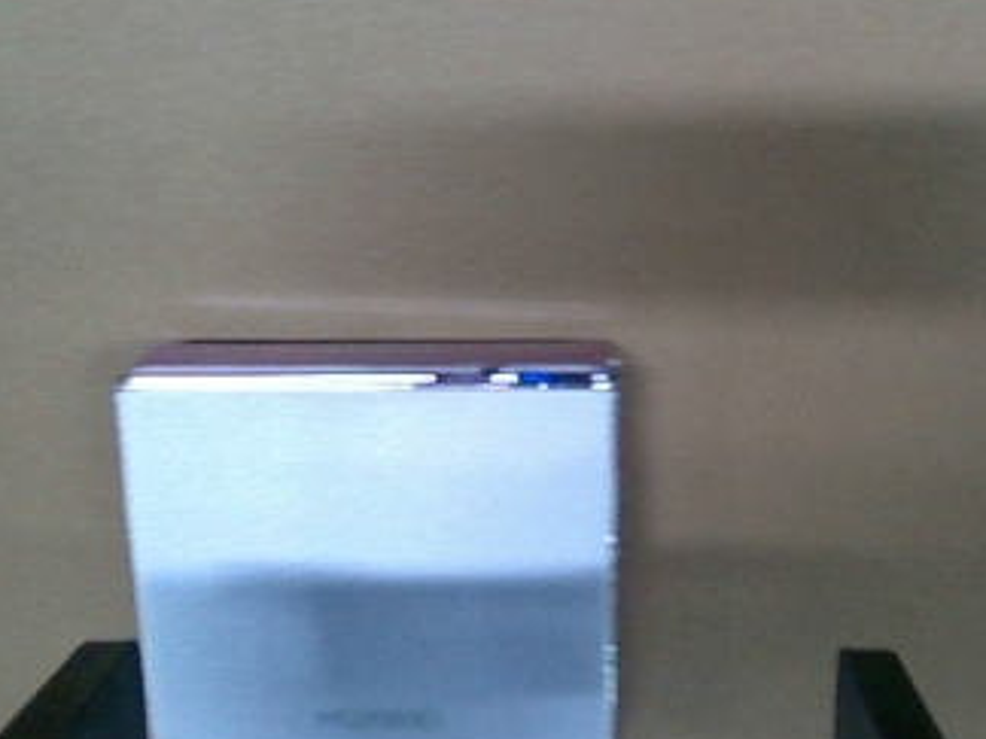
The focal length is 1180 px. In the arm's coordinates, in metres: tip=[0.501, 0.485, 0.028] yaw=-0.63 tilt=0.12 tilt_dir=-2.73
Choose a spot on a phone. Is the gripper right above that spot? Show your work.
Phone: at (375, 594)
Spot straight below the gripper: (512, 625)
Gap right in the picture: about -0.020 m
Gap up in the picture: about 0.005 m
Picture right, in the arm's axes = (cos(yaw), sin(yaw)) = (cos(-0.63), sin(-0.63)) = (0.808, -0.589)
Picture up, in the arm's axes = (-sin(yaw), cos(yaw)) = (0.589, 0.808)
Move = gap right * picture right + gap up * picture up = -0.020 * (0.808, -0.589) + 0.005 * (0.589, 0.808) = (-0.013, 0.016) m
New position = tip + move = (0.501, 0.485) + (-0.013, 0.016) = (0.488, 0.501) m
Distance to move = sqrt((-0.013)^2 + 0.016^2) = 0.021 m
Lined up (within 0.02 m)? 0.021 >= 0.02, so no
